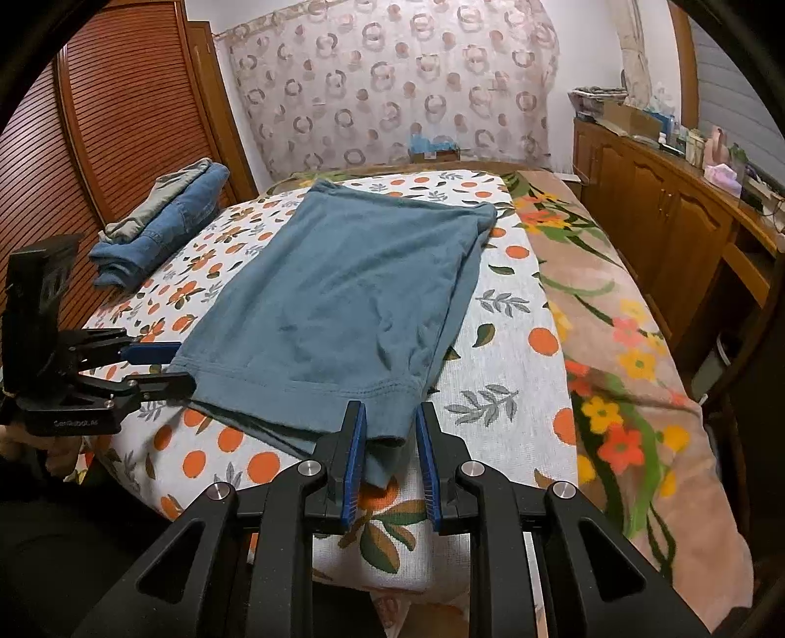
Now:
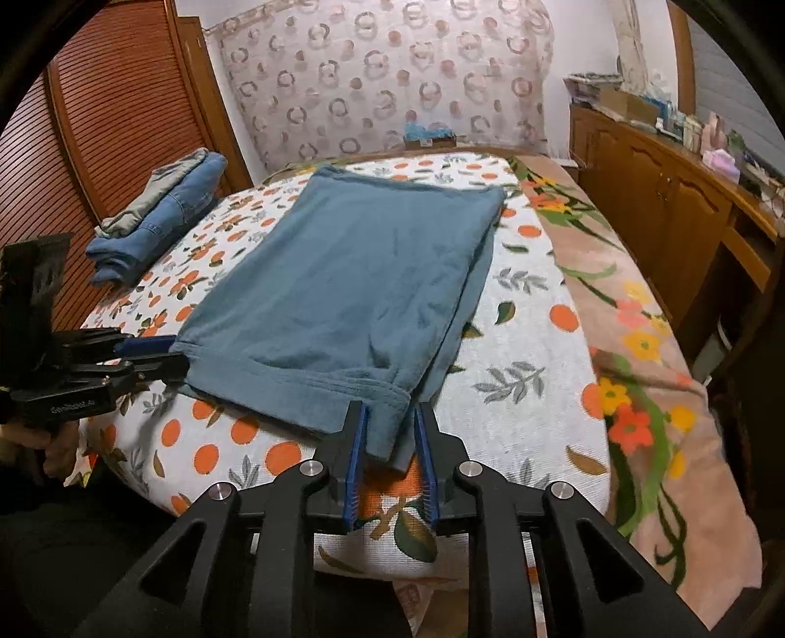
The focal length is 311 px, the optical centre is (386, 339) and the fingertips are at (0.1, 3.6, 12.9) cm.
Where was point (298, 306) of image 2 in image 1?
[292, 320]
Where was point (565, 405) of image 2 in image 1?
[536, 428]
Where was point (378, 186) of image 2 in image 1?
[373, 203]
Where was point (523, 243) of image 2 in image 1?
[509, 264]
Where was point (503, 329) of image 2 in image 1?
[480, 352]
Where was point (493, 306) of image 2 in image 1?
[473, 329]
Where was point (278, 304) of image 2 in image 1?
[273, 317]
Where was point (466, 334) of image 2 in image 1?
[446, 355]
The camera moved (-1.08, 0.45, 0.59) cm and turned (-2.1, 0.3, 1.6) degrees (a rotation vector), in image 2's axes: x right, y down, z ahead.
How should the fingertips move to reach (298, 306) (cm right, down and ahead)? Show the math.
Match in image 1: (292, 320)
Lens distortion: small
Corrected for the turn = (292, 320) rotated by (2.1, -0.3, -1.6) degrees = (289, 311)
Disparity in x = 289 - 298 = -9 px, too small to triangulate
Depth by eye ≈ 18.1 cm
Right of the camera ≈ -5.3 cm
Down from the camera ≈ -2.0 cm
Offset = (right, down, depth) - fingertips = (-5.3, -2.0, 18.1) - (0.1, 3.6, 12.9) = (-5.4, -5.6, 5.2) cm
Would closing now pinch that exact spot? no
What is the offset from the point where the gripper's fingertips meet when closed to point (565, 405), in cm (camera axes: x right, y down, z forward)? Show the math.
Match in image 1: (536, 428)
Lens distortion: too large to triangulate
Depth by eye ≈ 11.1 cm
Right of the camera ≈ 7.4 cm
Down from the camera ≈ 2.7 cm
Offset = (right, down, depth) - fingertips = (7.4, 2.7, 11.1) - (0.1, 3.6, 12.9) = (7.3, -0.9, -1.8) cm
Would closing now pinch that exact spot? no
